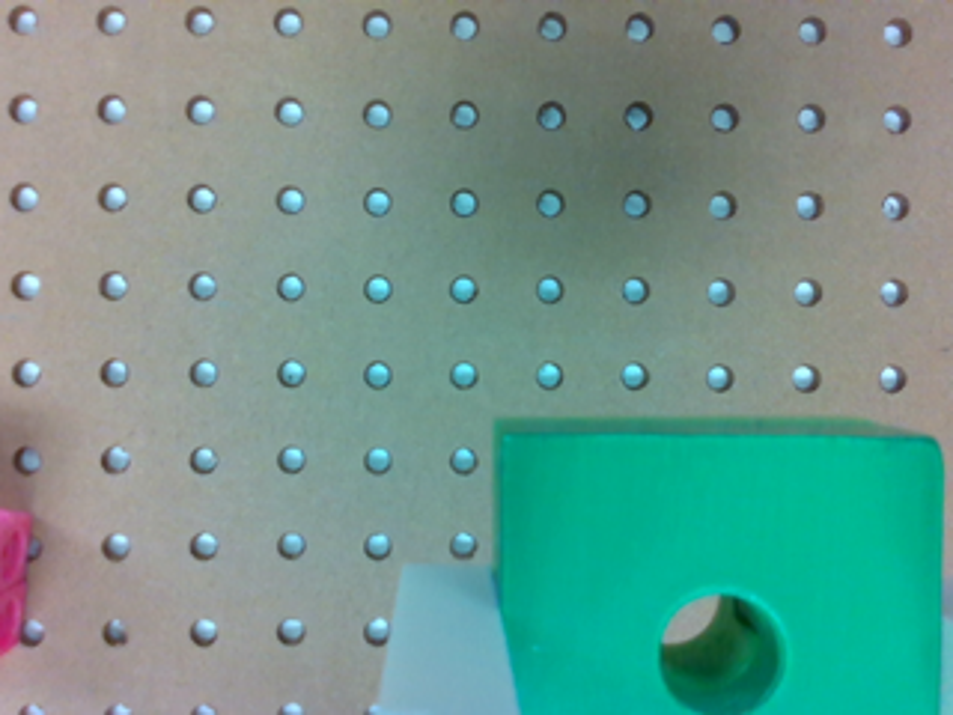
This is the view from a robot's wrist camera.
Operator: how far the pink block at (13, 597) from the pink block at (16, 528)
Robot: 19 mm
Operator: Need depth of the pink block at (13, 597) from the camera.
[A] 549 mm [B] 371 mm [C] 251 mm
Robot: [C] 251 mm
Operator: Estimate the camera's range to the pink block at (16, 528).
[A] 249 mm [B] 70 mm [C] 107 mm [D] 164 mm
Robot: [A] 249 mm
